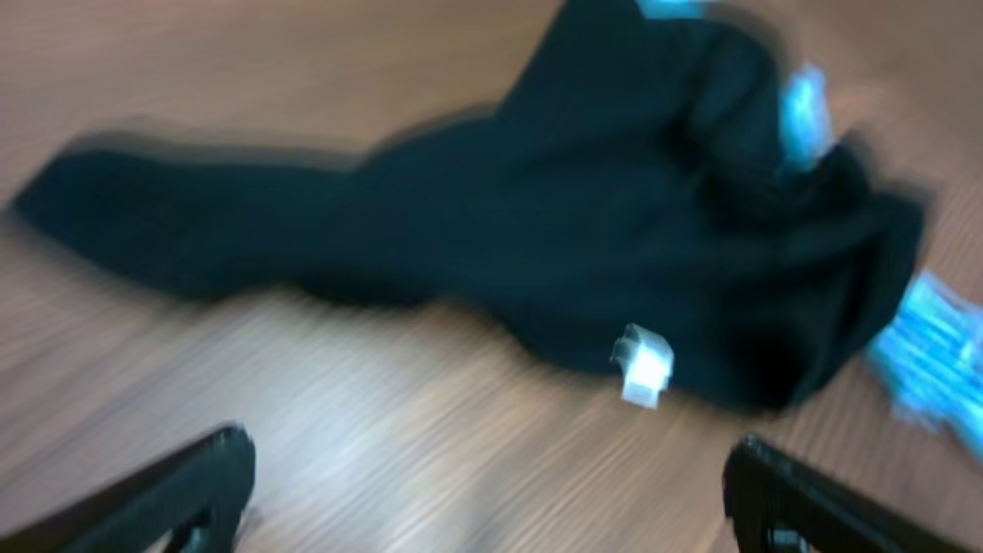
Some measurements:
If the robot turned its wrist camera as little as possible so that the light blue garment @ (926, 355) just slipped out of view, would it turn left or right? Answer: left
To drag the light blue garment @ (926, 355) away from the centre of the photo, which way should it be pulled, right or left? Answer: right
